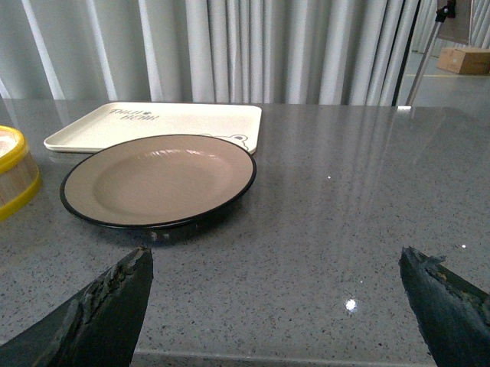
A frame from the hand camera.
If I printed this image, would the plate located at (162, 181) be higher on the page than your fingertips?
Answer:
yes
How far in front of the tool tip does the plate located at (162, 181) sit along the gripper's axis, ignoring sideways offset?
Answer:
27.0 cm
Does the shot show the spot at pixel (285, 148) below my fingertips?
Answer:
no
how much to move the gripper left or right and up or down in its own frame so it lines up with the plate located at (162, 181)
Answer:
11.6 cm left, 12.2 cm down
